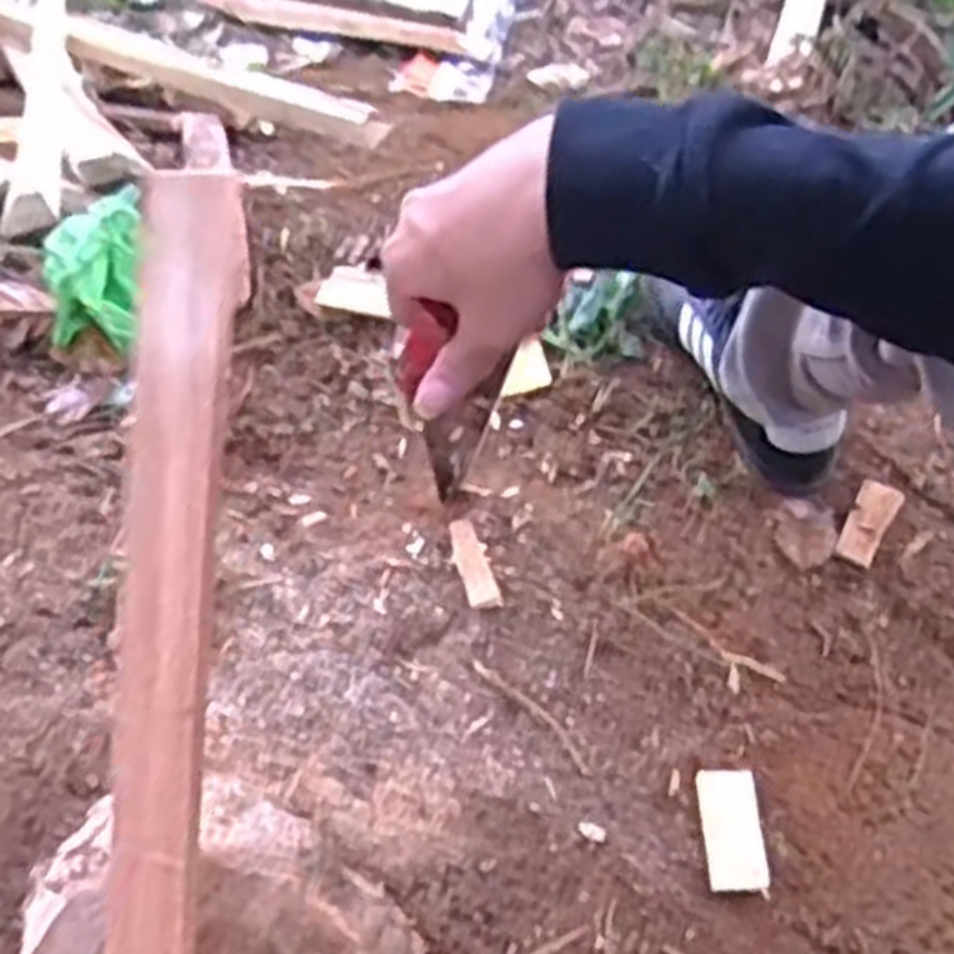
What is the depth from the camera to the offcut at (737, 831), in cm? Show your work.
Edges: (723, 770), (741, 892)
Real size across the line of sight: about 7.9 cm
Apparent size = sqrt((741 - 723)^2 + (892 - 770)^2) = 123 px
Focal length: about 1150 px
Depth = focal length * real size / apparent size = 1150 * 7.9 / 123 = 73.9 cm
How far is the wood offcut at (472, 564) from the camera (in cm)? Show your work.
Edges: (458, 520), (487, 609)
Real size across the line of sight: about 6.7 cm
Apparent size = sqrt((487 - 458)^2 + (609 - 520)^2) = 94 px
Depth = focal length * real size / apparent size = 1150 * 6.7 / 94 = 82.0 cm
